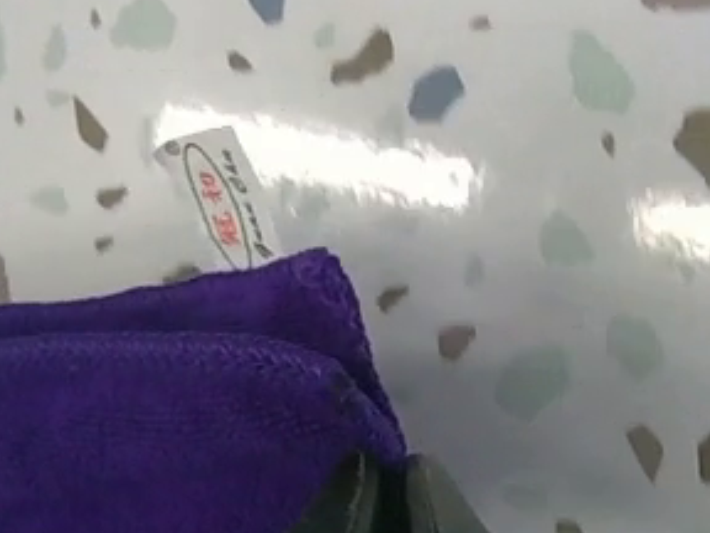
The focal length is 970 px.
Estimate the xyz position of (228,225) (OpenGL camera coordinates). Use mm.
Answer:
(-35, 11, -273)

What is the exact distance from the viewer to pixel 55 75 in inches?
11.74

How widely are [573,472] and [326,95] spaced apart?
11.7cm

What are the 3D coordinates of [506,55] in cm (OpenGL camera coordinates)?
(3.8, 5.2, -24.6)

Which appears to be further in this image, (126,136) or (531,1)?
(126,136)

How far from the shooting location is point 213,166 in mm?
276

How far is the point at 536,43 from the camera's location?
0.243 m

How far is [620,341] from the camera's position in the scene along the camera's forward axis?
0.230 meters

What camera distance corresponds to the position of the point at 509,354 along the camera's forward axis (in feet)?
0.789

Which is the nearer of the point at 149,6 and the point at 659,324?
the point at 659,324

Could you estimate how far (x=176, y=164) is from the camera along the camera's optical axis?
281 mm

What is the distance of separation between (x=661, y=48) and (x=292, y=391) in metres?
0.126

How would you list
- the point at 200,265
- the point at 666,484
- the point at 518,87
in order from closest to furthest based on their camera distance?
1. the point at 666,484
2. the point at 518,87
3. the point at 200,265

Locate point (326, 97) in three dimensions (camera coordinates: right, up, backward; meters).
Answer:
(-0.007, 0.044, -0.264)

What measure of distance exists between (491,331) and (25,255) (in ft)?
0.480

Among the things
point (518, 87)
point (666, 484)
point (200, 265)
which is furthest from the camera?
point (200, 265)

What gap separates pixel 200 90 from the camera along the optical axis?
27.9 cm

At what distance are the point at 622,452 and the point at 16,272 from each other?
187mm

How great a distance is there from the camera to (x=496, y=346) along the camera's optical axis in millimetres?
242

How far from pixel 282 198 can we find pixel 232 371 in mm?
96

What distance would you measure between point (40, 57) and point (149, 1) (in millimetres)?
40

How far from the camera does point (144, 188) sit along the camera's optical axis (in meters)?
0.284

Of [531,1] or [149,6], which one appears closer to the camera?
[531,1]
